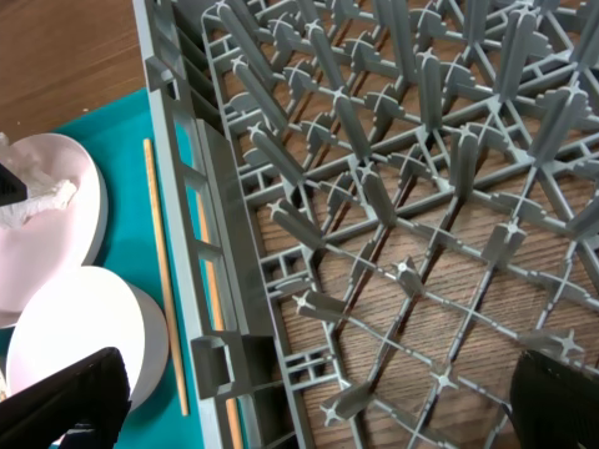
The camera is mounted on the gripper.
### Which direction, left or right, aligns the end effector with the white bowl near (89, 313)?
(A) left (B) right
A

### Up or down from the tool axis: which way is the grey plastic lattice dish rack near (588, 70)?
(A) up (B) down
A

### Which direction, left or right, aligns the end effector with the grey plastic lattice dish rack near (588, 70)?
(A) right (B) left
A

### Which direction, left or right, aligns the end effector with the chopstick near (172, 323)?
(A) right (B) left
B

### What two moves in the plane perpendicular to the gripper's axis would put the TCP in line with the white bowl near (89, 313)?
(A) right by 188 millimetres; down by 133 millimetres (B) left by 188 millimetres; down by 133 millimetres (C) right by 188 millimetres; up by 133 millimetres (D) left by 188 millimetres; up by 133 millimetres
B

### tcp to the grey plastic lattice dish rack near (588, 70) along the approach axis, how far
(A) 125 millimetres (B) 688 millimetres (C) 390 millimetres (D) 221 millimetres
D

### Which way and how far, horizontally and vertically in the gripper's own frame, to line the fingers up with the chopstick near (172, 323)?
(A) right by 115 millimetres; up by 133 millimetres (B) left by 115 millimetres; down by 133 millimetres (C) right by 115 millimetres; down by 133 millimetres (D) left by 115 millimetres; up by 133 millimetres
B

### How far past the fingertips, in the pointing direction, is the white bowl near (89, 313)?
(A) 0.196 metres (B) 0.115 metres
A

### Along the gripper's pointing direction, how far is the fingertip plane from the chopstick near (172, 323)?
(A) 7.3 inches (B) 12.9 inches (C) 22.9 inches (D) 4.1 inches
A

